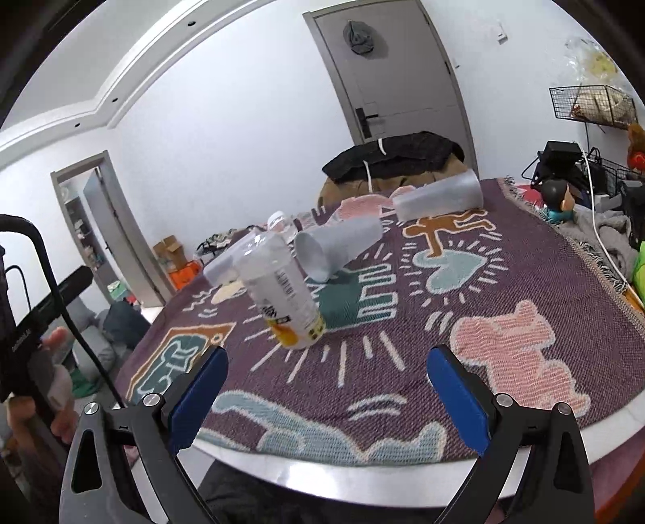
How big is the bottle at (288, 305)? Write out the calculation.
Actual size: about 13.4 cm
Edge pixels: (251, 239), (310, 345)
Apparent size = sqrt((310 - 251)^2 + (345 - 239)^2) = 121 px
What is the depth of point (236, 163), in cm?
183.8
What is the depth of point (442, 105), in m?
1.312
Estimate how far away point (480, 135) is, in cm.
122.1
